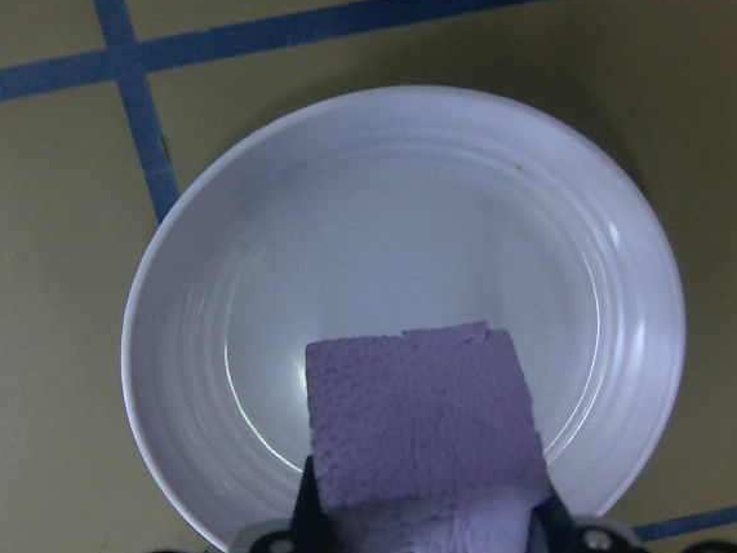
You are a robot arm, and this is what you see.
(1) Estimate the distance between the camera and the lavender plate at pixel [382, 195].
Solution: 212 mm
(2) Is the purple block at pixel [422, 416] further away from the camera than pixel [225, 381]? Reply YES or NO.
Solution: NO
(3) For this image, determine the depth of pixel [296, 304].
Solution: 224 mm
